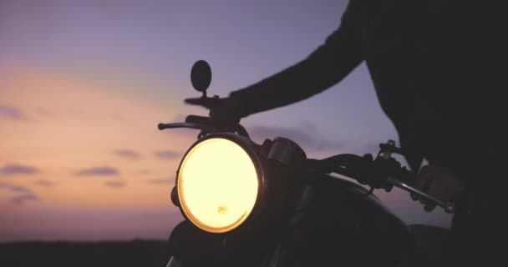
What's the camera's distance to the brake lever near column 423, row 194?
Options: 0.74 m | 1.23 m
1.23 m

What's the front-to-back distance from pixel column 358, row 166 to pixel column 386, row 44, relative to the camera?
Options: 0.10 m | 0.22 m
0.22 m

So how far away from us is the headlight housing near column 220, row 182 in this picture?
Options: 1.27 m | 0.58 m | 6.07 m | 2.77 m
1.27 m

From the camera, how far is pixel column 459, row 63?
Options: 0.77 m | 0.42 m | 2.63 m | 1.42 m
1.42 m

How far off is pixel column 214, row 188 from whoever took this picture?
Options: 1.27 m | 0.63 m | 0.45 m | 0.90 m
1.27 m

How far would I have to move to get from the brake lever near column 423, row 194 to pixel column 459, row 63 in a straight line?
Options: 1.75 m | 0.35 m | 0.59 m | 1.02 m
0.35 m

